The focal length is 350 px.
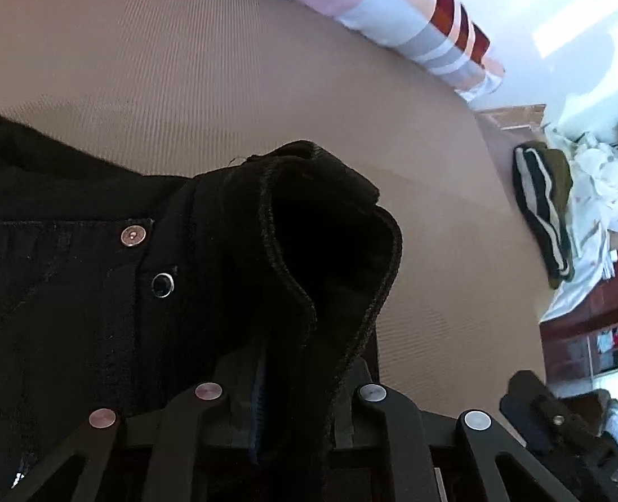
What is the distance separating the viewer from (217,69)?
244mm

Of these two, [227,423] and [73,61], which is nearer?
[227,423]

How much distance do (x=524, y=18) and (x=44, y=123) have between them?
2.521ft

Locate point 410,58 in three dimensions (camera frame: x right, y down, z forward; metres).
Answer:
(0.165, -0.300, 0.470)

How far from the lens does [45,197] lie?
0.395ft

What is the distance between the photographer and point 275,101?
271 mm

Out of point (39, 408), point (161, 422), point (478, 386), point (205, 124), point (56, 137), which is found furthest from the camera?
point (478, 386)

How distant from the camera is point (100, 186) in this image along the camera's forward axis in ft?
0.466

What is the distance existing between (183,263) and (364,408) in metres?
0.085

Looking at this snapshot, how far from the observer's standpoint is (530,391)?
0.481 ft

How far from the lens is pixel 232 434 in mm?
66

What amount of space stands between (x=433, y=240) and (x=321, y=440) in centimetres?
30.4

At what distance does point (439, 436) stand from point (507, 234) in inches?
20.08

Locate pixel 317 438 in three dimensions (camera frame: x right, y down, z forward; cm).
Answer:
(0.2, 4.3, 7.1)

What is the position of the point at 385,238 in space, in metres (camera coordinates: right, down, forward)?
(0.021, -0.003, 0.095)

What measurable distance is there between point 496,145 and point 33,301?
82.7 cm

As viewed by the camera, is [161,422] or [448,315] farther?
[448,315]

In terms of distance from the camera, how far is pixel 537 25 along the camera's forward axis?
0.486 metres

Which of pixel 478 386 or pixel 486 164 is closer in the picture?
pixel 478 386

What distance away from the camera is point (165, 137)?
0.655ft

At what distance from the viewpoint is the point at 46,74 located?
156 mm

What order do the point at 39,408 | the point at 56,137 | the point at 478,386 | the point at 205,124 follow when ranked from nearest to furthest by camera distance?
the point at 39,408, the point at 56,137, the point at 205,124, the point at 478,386

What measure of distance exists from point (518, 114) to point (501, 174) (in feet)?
0.939
